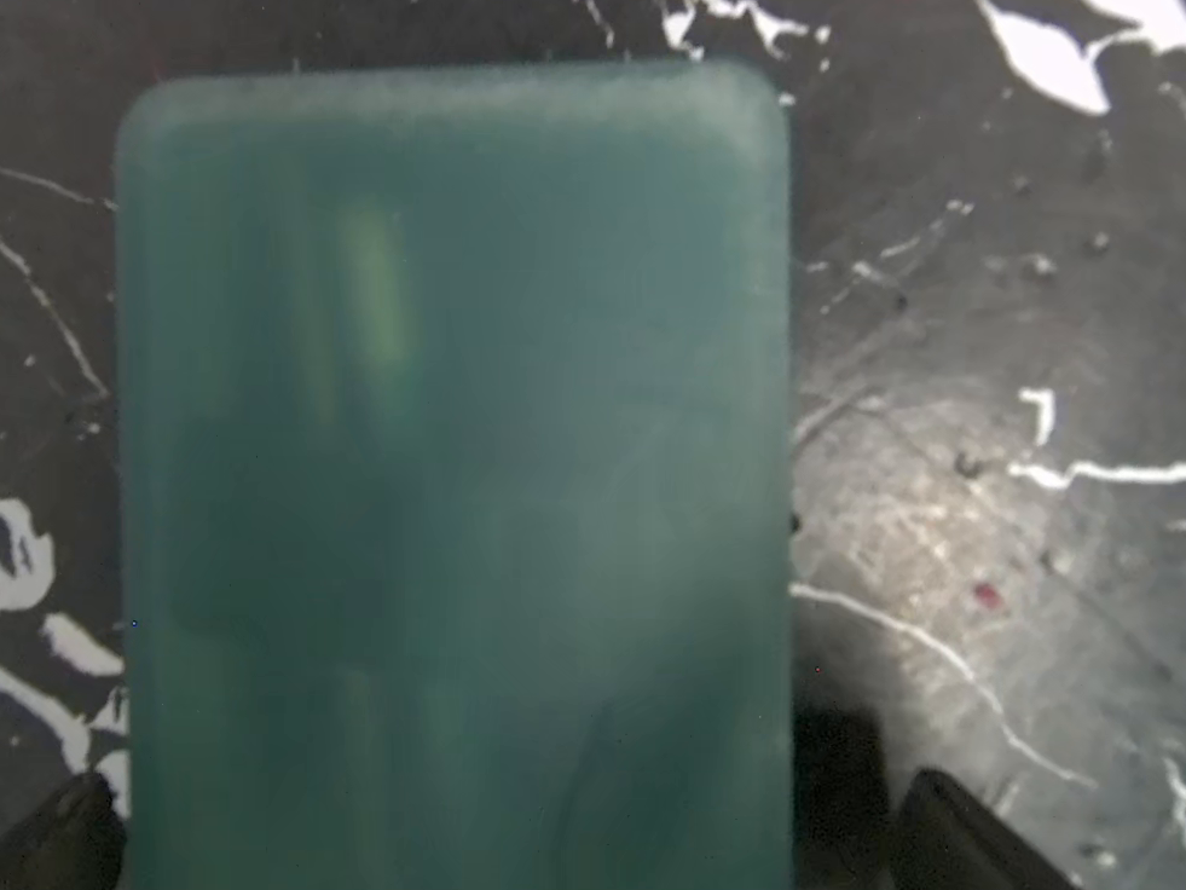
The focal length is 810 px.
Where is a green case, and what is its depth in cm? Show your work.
Pixel: (455, 282)
Edge pixels: (125, 584), (786, 581)
Size in pixels = sqrt((786 - 125)**2 + (584 - 581)**2) = 661 px
Actual size ~ 6.3 cm
Distance = focal length * actual size / size in pixels = 810 * 6.3 / 661 = 7.7 cm
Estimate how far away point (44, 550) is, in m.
0.113
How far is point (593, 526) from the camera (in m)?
0.075
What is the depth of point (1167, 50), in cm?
9.8
